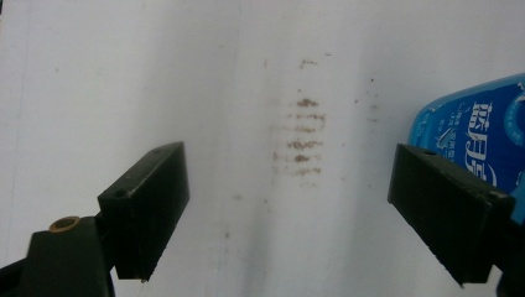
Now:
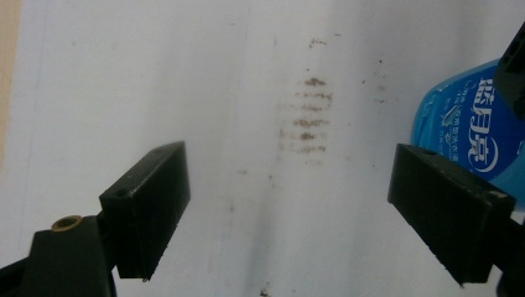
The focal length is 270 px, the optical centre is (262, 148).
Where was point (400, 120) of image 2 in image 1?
[394, 139]
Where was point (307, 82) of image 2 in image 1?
[299, 103]
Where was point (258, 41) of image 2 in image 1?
[248, 63]
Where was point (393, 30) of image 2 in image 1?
[383, 48]
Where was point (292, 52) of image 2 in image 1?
[283, 73]
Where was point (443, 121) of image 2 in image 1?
[438, 143]
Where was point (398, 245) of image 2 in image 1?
[397, 266]
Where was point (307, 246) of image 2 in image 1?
[306, 271]
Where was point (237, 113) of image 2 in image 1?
[229, 137]
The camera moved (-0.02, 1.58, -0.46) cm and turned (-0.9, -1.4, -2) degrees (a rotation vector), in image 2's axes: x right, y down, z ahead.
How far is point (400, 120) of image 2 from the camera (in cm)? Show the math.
Same point in image 1: (394, 139)
Lens distortion: small
Corrected for the turn = (394, 139) rotated by (0.9, 1.4, 2) degrees = (403, 139)
Shift in y = 139 - 120 = 19 px
Pixels from centre = 139 - 148 = -9 px
Depth = (focal length * move down - pixels from centre * move ahead) / shift = (270 * 1.58 - (-9) * (-0.46)) / 19 = (426.6 - 4.14) / 19 = 422.46 / 19 = 22.2 cm
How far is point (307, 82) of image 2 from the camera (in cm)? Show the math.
Same point in image 1: (299, 103)
Lens distortion: small
Corrected for the turn = (299, 103) rotated by (0.9, 1.4, 2) degrees = (307, 100)
Shift in y = 100 - 82 = 18 px
Pixels from centre = 100 - 148 = -48 px
Depth = (focal length * move down - pixels from centre * move ahead) / shift = (270 * 1.58 - (-48) * (-0.46)) / 18 = (426.6 - 22.08) / 18 = 404.52 / 18 = 22.5 cm
